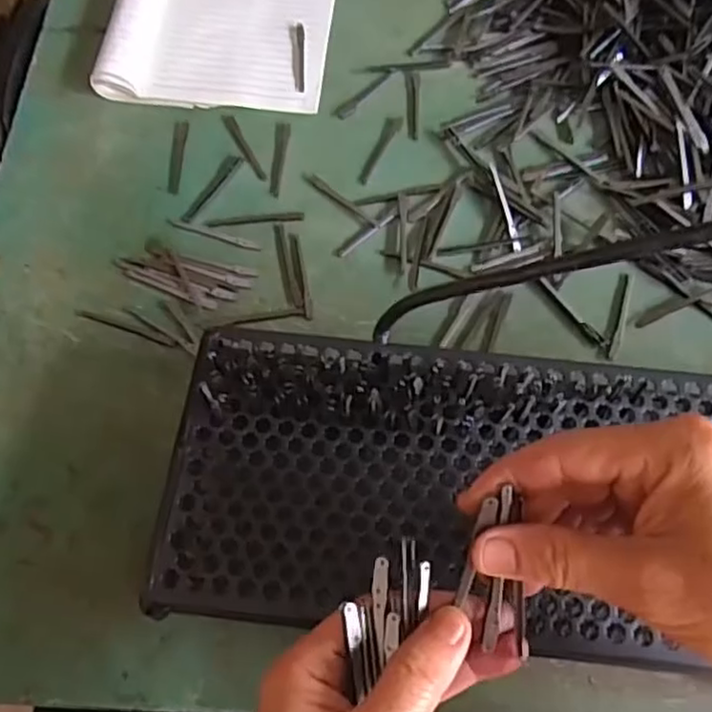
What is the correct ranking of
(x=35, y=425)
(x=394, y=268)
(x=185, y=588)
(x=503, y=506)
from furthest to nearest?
(x=394, y=268), (x=35, y=425), (x=185, y=588), (x=503, y=506)

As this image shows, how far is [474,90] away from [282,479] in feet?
1.16

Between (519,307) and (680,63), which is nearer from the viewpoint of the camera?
(519,307)

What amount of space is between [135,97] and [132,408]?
0.25 m

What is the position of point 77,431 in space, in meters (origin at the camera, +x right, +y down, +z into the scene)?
(-0.169, 0.046, 0.418)

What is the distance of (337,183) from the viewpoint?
0.49m

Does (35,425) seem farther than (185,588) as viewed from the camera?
Yes

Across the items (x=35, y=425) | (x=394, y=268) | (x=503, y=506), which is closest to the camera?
(x=503, y=506)

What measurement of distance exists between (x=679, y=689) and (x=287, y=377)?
0.26m

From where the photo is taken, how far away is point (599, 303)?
44.9 cm

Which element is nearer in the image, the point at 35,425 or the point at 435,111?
the point at 35,425

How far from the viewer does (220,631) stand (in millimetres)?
365

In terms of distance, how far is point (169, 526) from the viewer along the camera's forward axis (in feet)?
1.06

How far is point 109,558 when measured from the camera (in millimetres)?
386

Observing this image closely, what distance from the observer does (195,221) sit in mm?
484

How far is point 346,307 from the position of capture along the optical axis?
17.81 inches

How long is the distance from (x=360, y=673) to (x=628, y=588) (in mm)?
102

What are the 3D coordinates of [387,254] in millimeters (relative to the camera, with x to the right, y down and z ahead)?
(21, -69, 468)

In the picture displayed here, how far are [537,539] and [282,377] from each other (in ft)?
0.51

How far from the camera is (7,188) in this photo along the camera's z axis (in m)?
0.50

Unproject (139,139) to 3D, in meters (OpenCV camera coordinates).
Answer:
(-0.162, -0.162, 0.516)

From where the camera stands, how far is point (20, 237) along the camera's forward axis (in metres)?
0.48

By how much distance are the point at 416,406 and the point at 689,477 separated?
0.502ft
